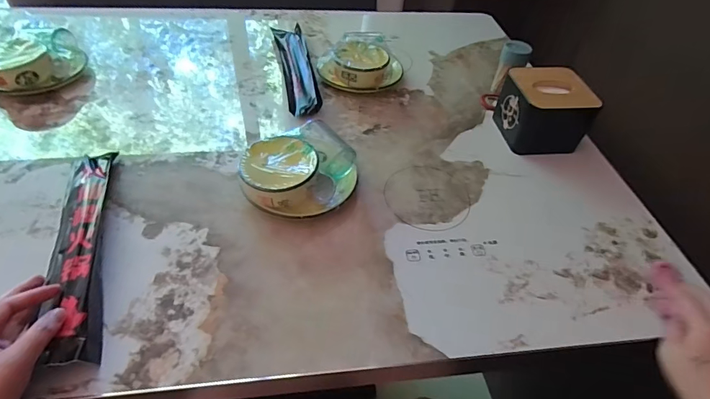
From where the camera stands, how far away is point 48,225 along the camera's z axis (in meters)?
0.489

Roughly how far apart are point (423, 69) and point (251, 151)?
41.6 centimetres

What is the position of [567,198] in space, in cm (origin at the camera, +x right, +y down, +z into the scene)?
(29.4, -0.1, 56.5)

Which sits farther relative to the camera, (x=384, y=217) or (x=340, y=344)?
(x=384, y=217)

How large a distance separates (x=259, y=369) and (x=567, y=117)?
0.525 meters

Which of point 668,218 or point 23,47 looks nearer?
point 23,47

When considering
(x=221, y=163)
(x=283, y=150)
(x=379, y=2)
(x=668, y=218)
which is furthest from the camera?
(x=379, y=2)

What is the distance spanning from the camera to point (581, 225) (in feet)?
1.744

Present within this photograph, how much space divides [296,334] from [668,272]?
0.430m

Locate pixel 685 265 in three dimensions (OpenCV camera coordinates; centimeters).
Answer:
(39.7, 7.9, 49.2)

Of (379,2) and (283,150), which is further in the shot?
(379,2)

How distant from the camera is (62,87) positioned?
66.5 centimetres

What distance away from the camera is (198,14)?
2.923 feet

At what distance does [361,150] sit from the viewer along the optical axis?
1.978ft

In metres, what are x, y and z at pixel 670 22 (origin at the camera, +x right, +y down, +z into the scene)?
(0.566, -0.317, 0.735)

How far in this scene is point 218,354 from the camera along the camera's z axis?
39.1 centimetres

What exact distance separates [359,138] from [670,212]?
1.976 feet

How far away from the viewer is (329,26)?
0.900 metres

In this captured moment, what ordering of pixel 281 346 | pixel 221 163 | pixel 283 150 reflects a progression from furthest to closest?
pixel 221 163 → pixel 283 150 → pixel 281 346

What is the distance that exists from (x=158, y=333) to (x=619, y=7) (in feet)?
3.158

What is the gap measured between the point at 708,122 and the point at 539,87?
33.7 cm

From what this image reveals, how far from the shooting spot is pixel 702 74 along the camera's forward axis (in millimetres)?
698

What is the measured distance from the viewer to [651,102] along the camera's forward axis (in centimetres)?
78.9
